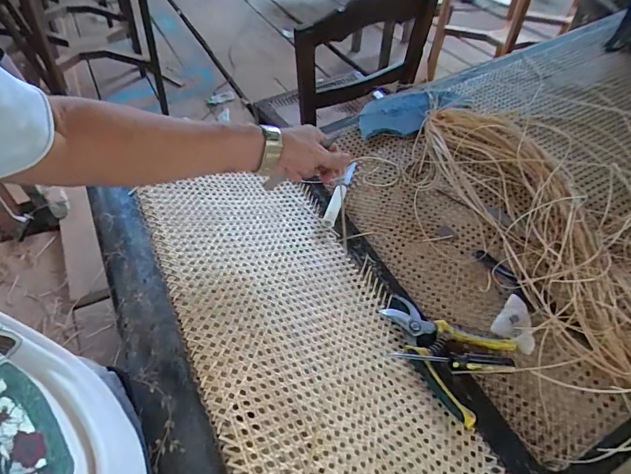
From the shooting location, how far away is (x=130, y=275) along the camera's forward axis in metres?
0.50

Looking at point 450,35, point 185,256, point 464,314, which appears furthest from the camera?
point 450,35

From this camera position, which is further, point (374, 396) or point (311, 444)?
point (374, 396)

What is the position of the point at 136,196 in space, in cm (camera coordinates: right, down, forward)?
(-26.8, -6.0, 58.7)

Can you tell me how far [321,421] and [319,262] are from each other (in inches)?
10.05

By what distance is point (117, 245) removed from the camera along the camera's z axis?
1.759 ft

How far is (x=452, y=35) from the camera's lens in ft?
7.70

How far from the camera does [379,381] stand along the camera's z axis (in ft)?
1.66

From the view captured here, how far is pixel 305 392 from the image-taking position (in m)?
0.45

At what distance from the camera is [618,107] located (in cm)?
86.5

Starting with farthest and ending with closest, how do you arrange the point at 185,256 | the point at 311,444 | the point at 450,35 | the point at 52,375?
the point at 450,35 → the point at 185,256 → the point at 311,444 → the point at 52,375

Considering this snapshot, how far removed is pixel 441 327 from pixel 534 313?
0.14 metres

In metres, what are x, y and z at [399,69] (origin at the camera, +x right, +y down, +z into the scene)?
(0.262, -0.522, 1.230)

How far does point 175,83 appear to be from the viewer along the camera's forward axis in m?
2.64

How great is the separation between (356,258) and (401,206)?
14.5 centimetres

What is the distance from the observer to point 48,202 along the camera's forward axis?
167.4 centimetres

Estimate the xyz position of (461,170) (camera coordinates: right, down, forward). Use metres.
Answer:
(0.278, -0.127, 0.748)

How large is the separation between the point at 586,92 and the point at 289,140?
803mm

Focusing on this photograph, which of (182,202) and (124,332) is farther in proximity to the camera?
(182,202)

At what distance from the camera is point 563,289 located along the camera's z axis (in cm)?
59.6

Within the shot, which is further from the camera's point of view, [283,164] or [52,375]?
[283,164]

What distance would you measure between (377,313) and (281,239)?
0.19 metres

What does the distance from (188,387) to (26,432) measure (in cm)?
19.6
